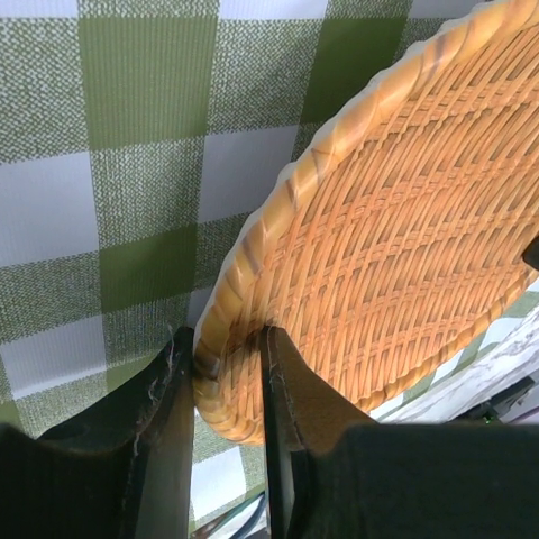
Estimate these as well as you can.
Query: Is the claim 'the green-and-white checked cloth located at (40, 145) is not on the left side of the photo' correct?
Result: no
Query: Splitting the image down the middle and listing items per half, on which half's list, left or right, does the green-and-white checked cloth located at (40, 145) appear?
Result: left
